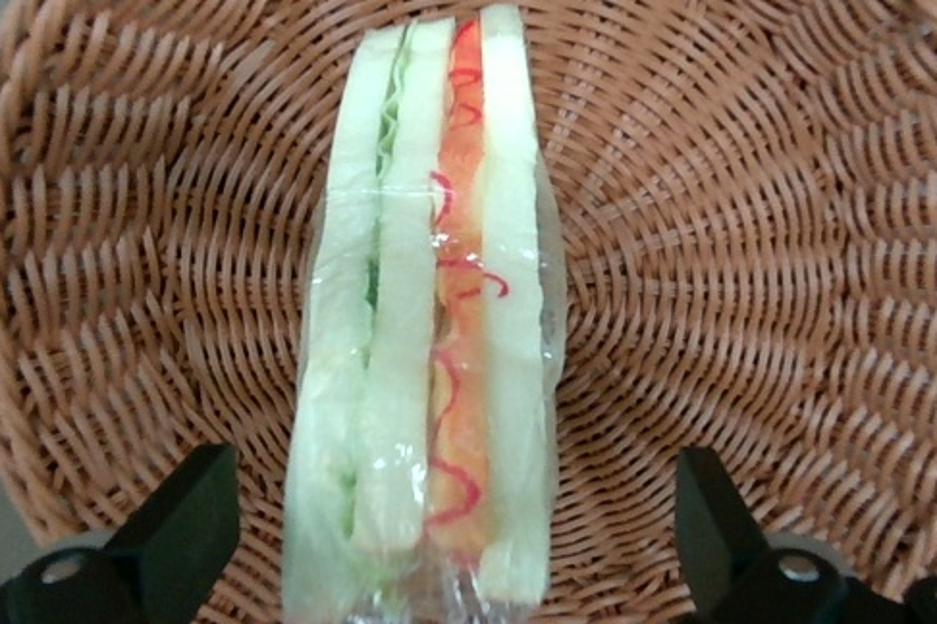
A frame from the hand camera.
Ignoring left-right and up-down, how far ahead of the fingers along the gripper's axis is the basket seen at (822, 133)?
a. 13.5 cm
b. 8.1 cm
b. 8.1 cm
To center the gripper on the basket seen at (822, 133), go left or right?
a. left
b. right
b. right
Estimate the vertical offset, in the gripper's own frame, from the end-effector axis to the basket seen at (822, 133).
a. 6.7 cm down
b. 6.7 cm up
b. 6.7 cm up
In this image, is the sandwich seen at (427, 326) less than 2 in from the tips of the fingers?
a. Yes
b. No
a. Yes
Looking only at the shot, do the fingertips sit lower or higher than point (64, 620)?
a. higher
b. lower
a. higher
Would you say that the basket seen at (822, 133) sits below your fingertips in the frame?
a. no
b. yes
a. no
